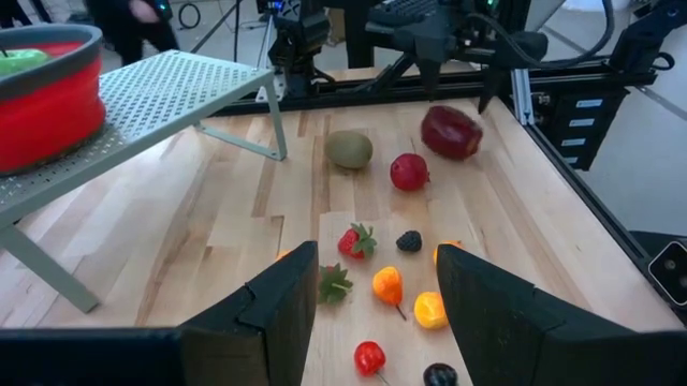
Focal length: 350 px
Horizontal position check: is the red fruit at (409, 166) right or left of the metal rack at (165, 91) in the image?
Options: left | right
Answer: right
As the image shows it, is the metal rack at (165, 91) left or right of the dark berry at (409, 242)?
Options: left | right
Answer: left
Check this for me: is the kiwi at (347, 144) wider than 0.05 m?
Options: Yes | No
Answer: Yes
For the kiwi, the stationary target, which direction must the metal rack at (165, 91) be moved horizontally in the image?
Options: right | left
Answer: right
